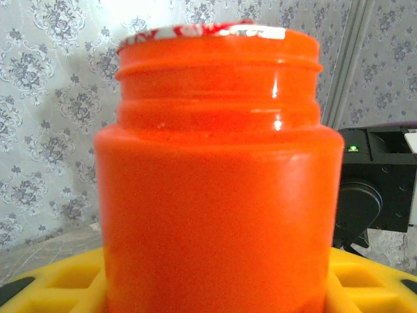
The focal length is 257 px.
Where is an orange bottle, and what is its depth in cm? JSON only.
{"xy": [218, 183], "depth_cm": 4.5}
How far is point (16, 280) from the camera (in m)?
0.061
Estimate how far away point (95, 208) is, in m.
0.514
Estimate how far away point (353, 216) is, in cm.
18.3
